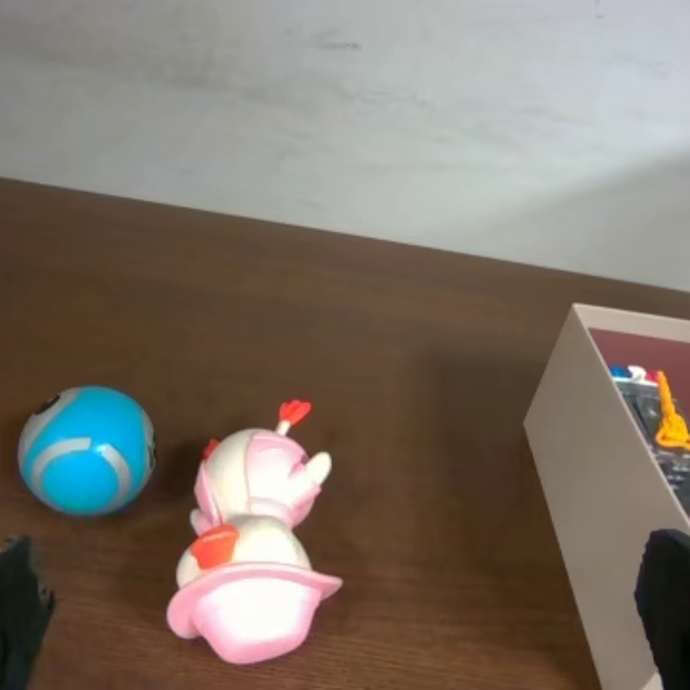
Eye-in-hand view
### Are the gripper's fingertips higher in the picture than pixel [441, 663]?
Yes.

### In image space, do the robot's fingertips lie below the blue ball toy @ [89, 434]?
Yes.

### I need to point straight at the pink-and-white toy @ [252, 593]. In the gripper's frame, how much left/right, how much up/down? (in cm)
To center the pink-and-white toy @ [252, 593] on the tool axis, the gripper moves 3.5 centimeters left and 10.9 centimeters down.

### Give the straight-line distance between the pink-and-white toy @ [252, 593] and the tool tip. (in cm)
Around 14.8 centimeters to the pink-and-white toy @ [252, 593].

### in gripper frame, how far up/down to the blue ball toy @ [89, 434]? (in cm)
In the tool frame, the vertical correction needed to align with the blue ball toy @ [89, 434] is 7.8 centimeters down.

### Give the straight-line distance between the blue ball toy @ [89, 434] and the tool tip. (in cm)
Around 20.3 centimeters to the blue ball toy @ [89, 434].

